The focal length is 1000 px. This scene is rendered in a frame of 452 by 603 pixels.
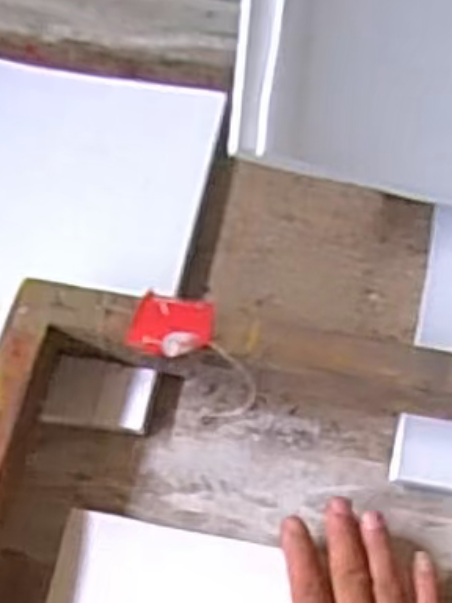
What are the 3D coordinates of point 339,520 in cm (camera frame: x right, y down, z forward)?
(6.6, 12.7, 56.7)

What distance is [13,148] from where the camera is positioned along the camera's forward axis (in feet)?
2.346

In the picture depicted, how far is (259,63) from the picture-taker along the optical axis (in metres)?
0.658

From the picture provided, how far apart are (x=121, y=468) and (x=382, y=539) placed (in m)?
0.165

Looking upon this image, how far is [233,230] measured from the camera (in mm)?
690

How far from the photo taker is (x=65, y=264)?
2.239ft

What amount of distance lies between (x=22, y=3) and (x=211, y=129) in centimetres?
19.4

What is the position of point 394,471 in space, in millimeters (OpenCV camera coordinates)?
(102, 103, 594)

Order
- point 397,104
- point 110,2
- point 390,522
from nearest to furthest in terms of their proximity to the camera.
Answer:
point 390,522
point 397,104
point 110,2

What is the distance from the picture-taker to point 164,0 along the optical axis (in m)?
0.778

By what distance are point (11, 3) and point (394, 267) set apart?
1.183ft

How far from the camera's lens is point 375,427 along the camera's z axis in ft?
2.007

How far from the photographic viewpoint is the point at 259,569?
571 millimetres

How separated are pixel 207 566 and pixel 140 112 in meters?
0.329

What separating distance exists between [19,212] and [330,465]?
275mm

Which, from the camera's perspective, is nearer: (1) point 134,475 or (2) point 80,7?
(1) point 134,475

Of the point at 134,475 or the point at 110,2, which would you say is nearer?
the point at 134,475

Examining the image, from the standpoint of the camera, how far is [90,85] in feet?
2.436

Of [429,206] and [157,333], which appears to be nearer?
[157,333]

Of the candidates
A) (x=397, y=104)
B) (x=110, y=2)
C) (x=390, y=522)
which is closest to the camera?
(x=390, y=522)

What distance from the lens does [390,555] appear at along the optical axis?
0.555m

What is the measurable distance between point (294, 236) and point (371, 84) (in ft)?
0.372

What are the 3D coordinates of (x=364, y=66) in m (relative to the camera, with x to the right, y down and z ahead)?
(0.093, -0.156, 0.674)
